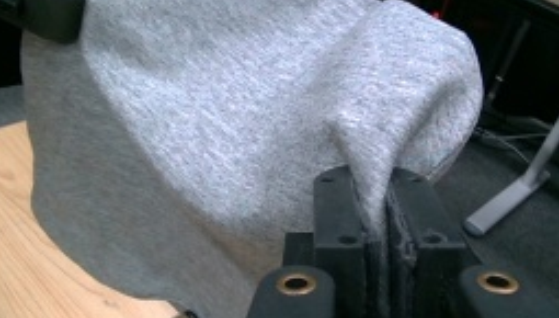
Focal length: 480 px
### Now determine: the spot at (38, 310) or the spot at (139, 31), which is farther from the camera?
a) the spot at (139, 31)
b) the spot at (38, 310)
b) the spot at (38, 310)

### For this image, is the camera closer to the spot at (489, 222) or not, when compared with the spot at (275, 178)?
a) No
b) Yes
a) No

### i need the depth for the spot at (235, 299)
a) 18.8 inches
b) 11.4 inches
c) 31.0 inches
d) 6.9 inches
d) 6.9 inches

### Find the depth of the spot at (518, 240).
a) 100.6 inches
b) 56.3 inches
b) 56.3 inches

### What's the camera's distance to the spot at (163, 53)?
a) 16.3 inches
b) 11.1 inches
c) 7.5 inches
c) 7.5 inches

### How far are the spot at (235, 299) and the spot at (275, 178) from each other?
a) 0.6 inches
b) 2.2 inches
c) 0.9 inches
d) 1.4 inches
b) 2.2 inches

